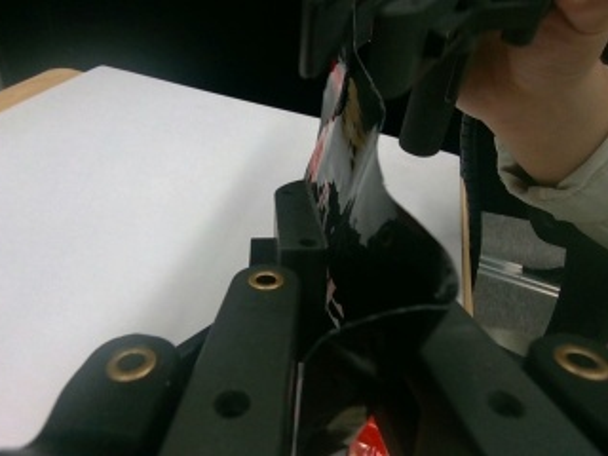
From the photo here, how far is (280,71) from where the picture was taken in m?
0.884

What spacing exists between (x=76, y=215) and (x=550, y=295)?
1.483 metres

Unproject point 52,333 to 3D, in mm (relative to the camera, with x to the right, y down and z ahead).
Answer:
(-161, 67, 254)

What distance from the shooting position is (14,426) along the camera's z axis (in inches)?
8.28

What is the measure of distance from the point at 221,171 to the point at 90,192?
0.125 meters

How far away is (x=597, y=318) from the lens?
0.461 m

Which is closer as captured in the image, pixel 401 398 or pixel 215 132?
pixel 401 398

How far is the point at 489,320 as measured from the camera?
1282mm

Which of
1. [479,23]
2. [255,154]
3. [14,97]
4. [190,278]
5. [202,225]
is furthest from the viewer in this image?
[14,97]

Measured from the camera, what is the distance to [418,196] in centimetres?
44.1

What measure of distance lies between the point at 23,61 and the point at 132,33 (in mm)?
467

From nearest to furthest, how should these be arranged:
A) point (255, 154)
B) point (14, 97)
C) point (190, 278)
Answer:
point (190, 278) < point (255, 154) < point (14, 97)

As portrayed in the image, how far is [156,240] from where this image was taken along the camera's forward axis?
0.331m

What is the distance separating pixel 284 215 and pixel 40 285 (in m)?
0.258

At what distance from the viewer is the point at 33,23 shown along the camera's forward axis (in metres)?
1.124

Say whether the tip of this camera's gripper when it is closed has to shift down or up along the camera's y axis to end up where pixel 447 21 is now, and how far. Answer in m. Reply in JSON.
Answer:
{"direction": "up", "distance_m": 0.053}

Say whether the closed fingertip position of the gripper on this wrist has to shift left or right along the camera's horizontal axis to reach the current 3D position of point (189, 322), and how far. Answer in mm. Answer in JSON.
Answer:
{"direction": "left", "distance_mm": 78}

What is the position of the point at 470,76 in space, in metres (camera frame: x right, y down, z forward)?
(0.096, -0.088, 0.243)

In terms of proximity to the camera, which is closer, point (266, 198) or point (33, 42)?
point (266, 198)

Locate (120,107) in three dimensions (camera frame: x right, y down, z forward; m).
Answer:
(-0.222, -0.146, 0.487)

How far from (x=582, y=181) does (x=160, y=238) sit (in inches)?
12.36

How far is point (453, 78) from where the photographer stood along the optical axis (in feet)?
0.760

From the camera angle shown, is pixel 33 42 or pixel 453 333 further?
pixel 33 42

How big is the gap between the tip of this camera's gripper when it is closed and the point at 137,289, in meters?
0.224

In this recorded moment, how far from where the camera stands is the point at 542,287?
1.418 metres

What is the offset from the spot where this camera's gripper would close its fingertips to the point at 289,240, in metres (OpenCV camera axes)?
(-0.002, 0.007, -0.020)

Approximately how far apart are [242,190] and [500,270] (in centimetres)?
128.9
